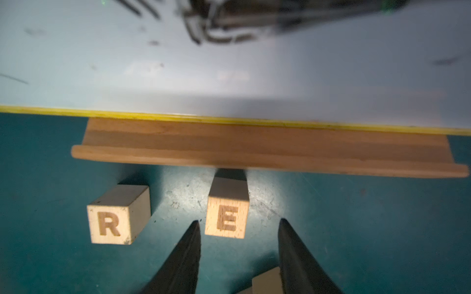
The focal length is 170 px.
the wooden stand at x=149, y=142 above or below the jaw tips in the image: above
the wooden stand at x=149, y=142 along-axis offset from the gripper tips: 1.1 cm
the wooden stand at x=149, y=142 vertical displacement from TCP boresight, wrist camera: up 5.1 cm
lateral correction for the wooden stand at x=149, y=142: left
